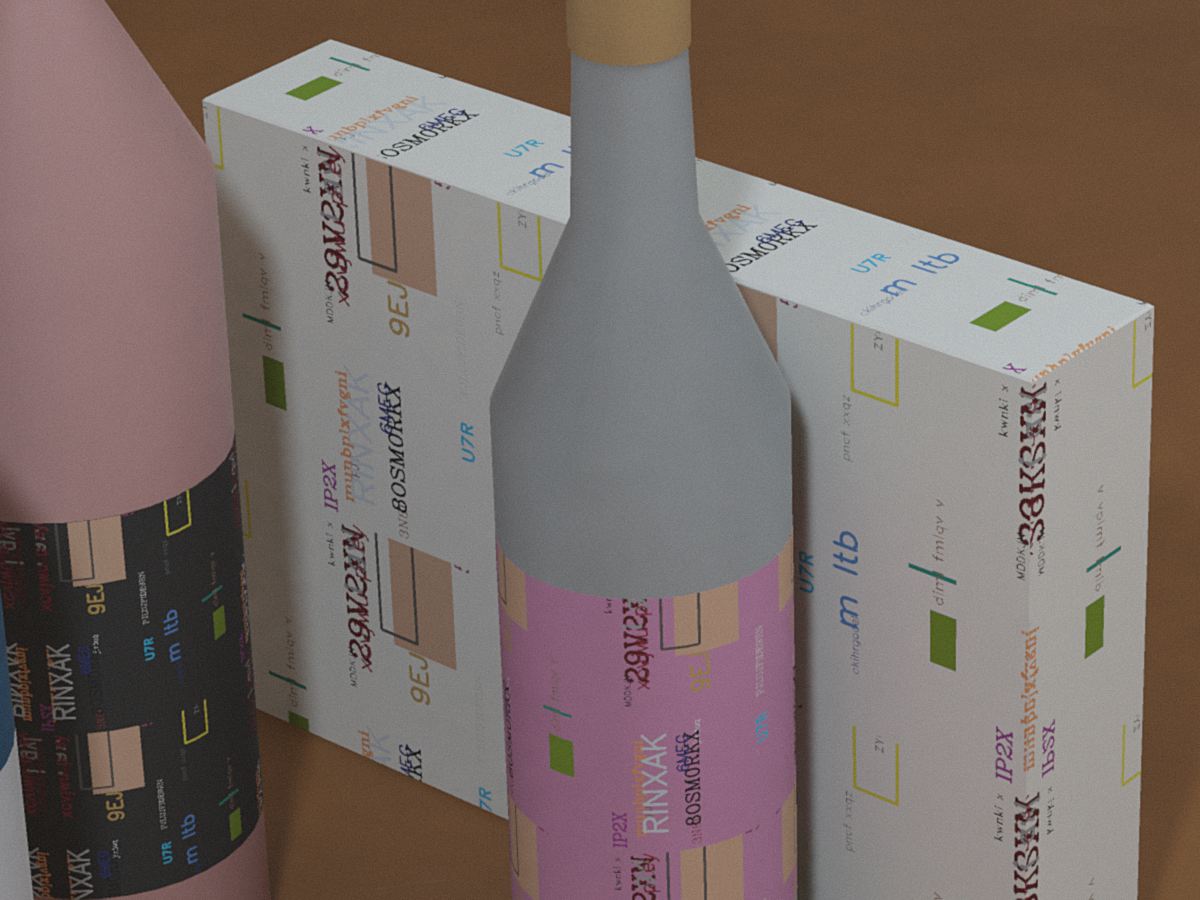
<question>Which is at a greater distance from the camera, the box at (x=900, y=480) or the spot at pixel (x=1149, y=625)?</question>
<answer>The spot at pixel (x=1149, y=625).</answer>
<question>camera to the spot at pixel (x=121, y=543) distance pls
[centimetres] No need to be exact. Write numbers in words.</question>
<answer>One hundred twenty centimetres.</answer>
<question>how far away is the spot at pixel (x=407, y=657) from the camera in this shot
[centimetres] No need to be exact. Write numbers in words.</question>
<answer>One hundred thirty-five centimetres.</answer>
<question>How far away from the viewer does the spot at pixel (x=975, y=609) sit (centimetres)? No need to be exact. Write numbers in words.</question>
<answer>One hundred nineteen centimetres.</answer>
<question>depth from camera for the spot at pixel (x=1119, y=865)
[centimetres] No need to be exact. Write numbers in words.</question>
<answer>One hundred twenty-six centimetres.</answer>
